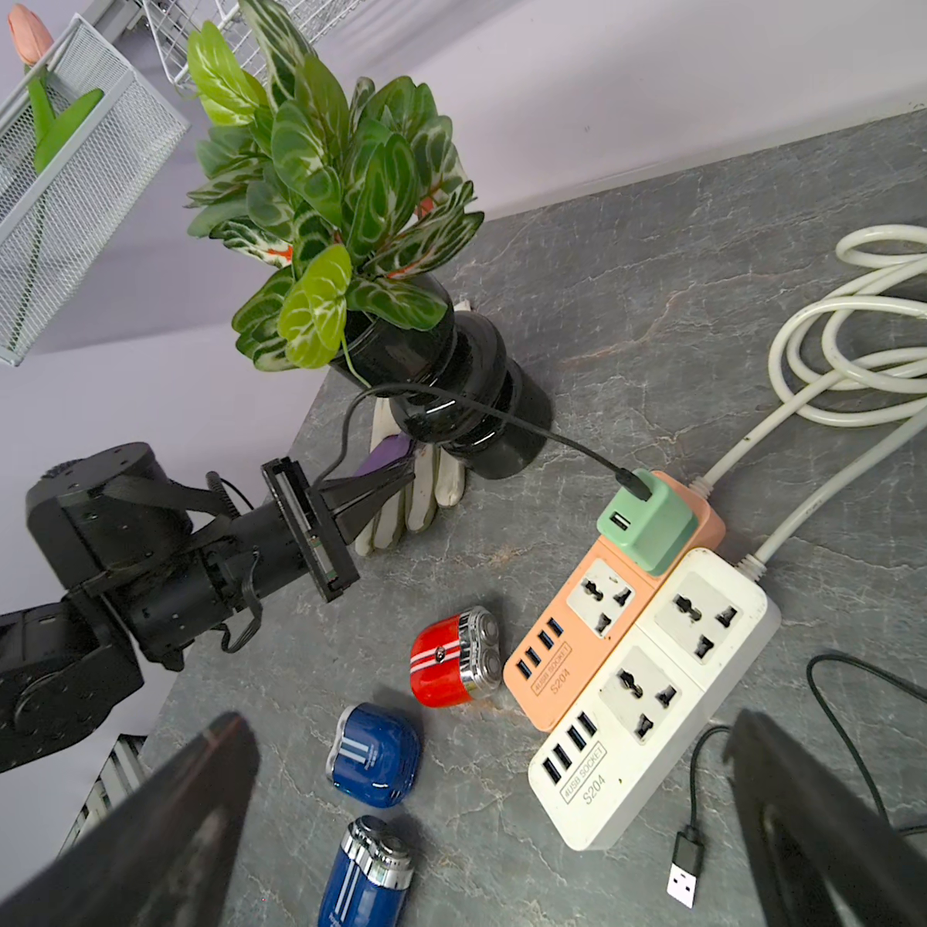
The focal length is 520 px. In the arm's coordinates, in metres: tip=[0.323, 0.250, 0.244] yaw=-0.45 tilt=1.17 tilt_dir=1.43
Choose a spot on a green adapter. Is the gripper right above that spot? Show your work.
Green adapter: pixel (646, 522)
Where the gripper would land: (774, 805)
Error right in the picture ~ -0.012 m
Error up in the picture ~ 0.113 m
Picture right, in the arm's axes = (cos(yaw), sin(yaw)) = (cos(-0.45), sin(-0.45)) = (0.900, -0.435)
Picture up, in the arm's axes = (-sin(yaw), cos(yaw)) = (0.435, 0.900)
Move = error right * picture right + error up * picture up = -0.012 * (0.900, -0.435) + 0.113 * (0.435, 0.900) = (0.038, 0.107) m
Goal = tip + move = (0.323, 0.250) + (0.038, 0.107) = (0.361, 0.357) m
Length of the move = sqrt(0.038**2 + 0.107**2) = 0.114 m
Lined up (within 0.02 m)? 0.114 >= 0.02, so no
